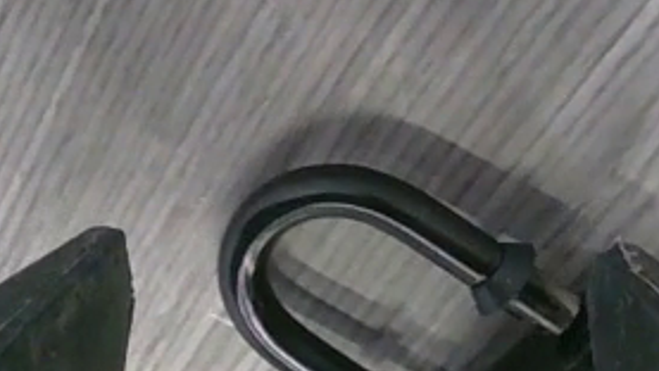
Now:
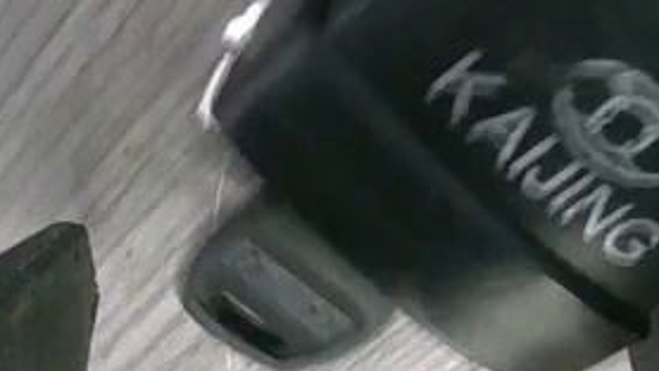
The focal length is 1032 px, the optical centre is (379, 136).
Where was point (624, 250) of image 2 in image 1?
moved
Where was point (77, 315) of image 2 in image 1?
on the gripper
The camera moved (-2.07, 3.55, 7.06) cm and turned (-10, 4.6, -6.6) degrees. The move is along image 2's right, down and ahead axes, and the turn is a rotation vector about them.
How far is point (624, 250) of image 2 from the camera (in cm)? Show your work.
Match in image 1: it moved, so can't triangulate
Depth ≈ 11.3 cm
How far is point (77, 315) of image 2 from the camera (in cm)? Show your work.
Match in image 1: it moves with the camera, so can't triangulate
Depth ≈ 14.1 cm
